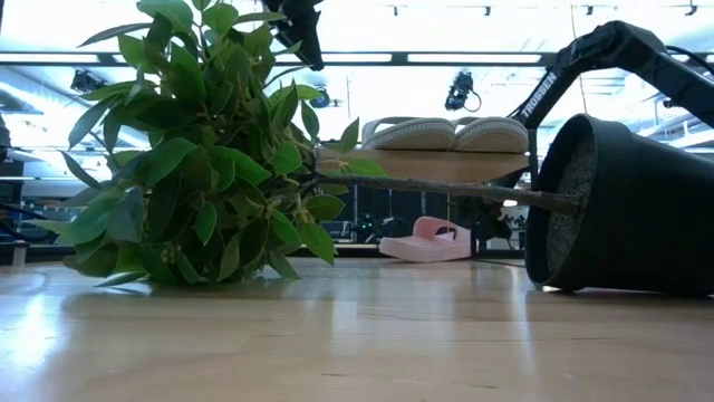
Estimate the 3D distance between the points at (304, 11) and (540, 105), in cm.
48.1
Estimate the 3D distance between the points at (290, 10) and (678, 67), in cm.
50.2
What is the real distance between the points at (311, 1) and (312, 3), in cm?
0.3
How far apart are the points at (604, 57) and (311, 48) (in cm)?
44.1
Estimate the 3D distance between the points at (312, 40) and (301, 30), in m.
0.02
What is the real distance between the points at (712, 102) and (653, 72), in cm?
8.8
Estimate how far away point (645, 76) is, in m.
0.51
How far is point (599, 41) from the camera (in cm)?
55.4
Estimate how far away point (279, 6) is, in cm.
42.4
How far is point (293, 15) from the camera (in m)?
0.43
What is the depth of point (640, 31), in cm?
53.1
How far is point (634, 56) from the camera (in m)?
0.52
